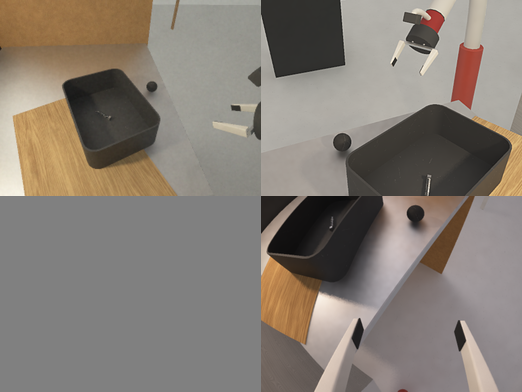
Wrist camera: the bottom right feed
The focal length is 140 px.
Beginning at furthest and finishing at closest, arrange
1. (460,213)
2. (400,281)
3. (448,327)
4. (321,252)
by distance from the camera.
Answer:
(448,327)
(460,213)
(400,281)
(321,252)

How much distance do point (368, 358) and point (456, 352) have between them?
2.213 feet

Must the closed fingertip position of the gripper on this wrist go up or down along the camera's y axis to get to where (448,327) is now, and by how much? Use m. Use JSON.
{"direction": "down", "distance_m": 0.231}

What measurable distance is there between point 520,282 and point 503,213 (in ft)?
4.21

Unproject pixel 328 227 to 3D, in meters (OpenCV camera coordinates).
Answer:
(-0.170, -0.171, 0.306)

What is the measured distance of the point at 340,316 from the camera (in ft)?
0.74

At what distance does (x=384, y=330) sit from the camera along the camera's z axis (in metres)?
1.02

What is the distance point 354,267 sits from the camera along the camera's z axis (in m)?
0.26

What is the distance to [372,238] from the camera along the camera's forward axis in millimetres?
278

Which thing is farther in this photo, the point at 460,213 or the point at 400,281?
the point at 460,213

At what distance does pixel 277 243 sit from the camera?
23.2 cm

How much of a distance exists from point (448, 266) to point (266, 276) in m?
1.24

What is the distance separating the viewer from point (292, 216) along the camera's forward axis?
243 millimetres

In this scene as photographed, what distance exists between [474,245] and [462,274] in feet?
1.36

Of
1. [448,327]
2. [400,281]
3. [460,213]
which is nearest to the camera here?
[400,281]

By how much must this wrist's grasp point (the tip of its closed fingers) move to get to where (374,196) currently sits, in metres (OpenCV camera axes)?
(-0.060, -0.245, 0.139)

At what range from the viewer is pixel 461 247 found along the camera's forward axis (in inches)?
46.91

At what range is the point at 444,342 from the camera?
0.93 metres

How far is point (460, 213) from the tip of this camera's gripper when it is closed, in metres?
0.68

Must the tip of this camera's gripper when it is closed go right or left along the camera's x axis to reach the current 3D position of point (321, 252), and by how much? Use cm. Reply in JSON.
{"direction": "left", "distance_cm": 11.6}

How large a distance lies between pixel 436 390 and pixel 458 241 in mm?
1386

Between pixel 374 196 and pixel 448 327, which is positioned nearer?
pixel 374 196

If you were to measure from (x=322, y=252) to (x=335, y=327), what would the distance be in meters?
0.13

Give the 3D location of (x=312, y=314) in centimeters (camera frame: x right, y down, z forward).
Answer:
(-15.4, 3.9, 23.5)

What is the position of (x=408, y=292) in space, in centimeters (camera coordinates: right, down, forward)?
(13.3, -1.1, 109.6)

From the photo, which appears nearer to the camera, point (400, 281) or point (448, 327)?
point (400, 281)

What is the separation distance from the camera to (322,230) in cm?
30.5
